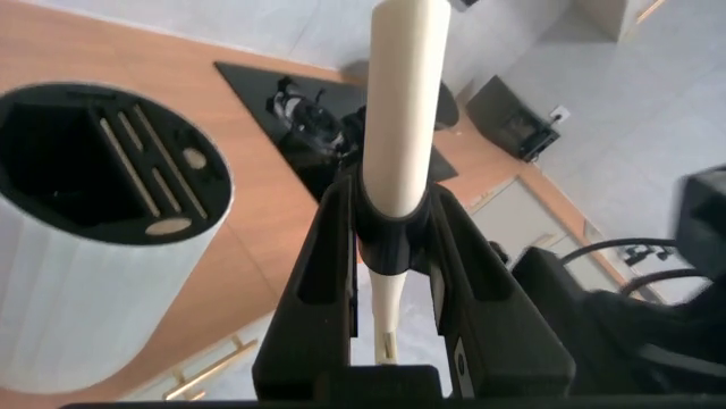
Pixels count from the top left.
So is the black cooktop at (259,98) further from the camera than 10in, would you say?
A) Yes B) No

A

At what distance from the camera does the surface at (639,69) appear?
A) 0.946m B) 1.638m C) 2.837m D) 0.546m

B

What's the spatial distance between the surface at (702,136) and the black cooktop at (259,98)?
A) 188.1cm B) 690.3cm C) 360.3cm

A

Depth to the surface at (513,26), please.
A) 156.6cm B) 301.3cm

A

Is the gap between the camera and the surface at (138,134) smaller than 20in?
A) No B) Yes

B

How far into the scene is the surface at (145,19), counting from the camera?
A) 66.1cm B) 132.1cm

A

